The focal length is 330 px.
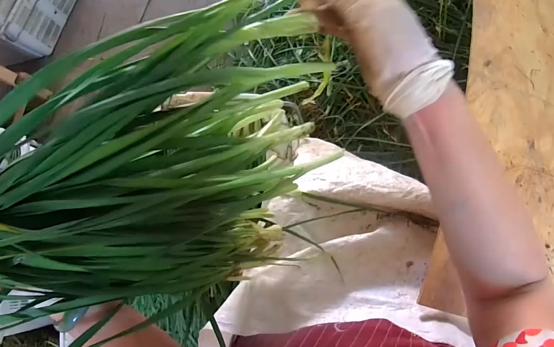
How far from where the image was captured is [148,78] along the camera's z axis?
18.3 centimetres

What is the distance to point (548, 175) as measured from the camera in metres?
0.324

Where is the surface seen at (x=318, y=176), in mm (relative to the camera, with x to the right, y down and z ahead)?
(56, 4, 457)

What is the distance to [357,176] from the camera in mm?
436

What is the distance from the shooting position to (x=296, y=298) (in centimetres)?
38.9

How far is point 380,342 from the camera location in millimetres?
235

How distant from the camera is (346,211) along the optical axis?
1.453ft

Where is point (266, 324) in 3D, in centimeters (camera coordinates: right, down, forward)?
(-1.3, 18.5, 38.0)

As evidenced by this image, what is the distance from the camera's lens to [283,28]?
225 millimetres

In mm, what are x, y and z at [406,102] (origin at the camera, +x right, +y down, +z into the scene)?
(86, -48, 208)

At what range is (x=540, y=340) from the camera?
0.491 feet

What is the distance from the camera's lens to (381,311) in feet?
1.201
